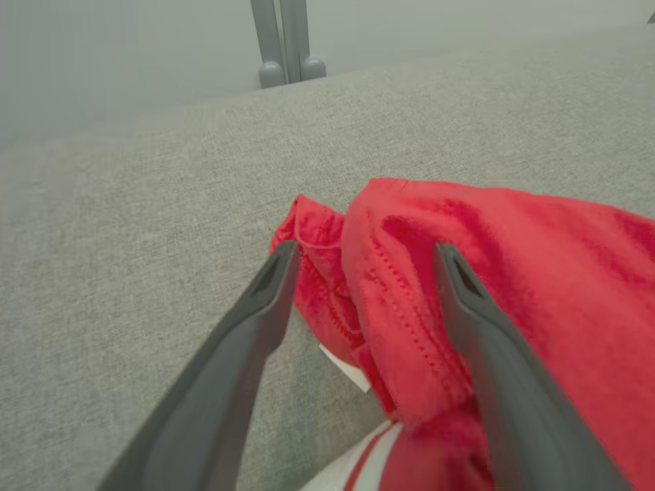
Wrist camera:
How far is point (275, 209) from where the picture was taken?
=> about 17.8 cm
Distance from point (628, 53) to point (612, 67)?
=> about 5.3 cm
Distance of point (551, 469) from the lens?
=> about 5.0 cm
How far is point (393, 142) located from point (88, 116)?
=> about 50.0 cm
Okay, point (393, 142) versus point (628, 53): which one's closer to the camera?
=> point (393, 142)
